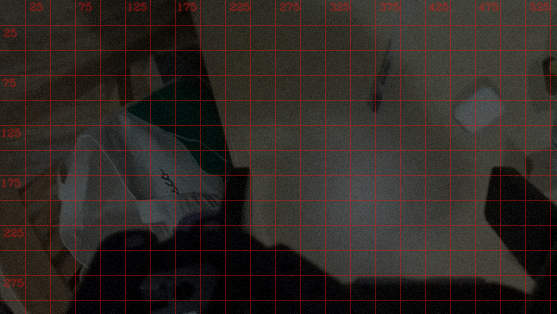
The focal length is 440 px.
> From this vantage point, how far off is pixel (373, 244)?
About 25.2 inches.
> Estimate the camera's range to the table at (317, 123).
About 22.1 inches.
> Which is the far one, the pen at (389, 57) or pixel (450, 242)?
Pixel (450, 242).
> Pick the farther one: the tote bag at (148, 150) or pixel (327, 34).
The tote bag at (148, 150).
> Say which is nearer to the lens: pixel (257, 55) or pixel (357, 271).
Pixel (257, 55).
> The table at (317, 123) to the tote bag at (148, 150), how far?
About 11.9 inches.
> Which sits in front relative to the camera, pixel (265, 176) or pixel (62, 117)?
Pixel (265, 176).
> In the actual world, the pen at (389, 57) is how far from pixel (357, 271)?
About 12.9 inches.
